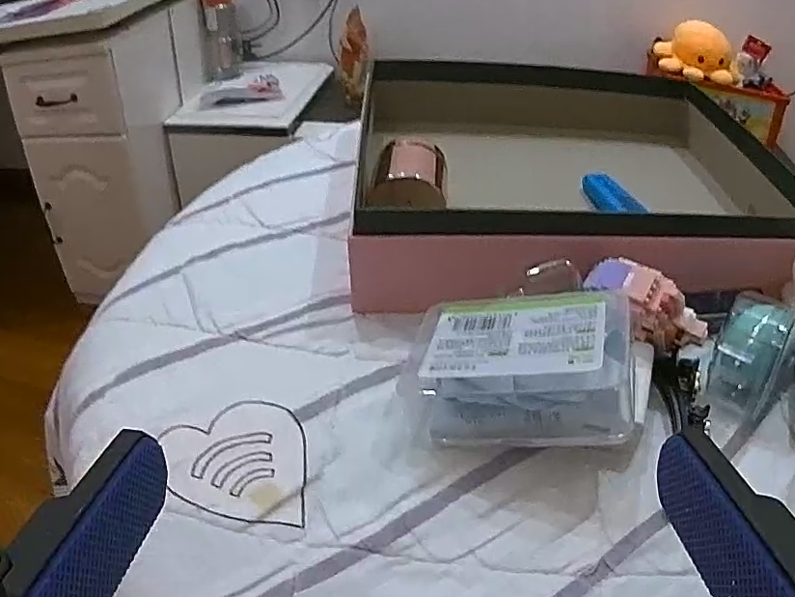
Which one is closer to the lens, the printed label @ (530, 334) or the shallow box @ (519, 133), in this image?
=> the printed label
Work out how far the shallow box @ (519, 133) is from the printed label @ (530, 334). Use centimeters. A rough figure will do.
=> approx. 29 cm
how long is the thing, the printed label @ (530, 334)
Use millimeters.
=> approx. 69 mm
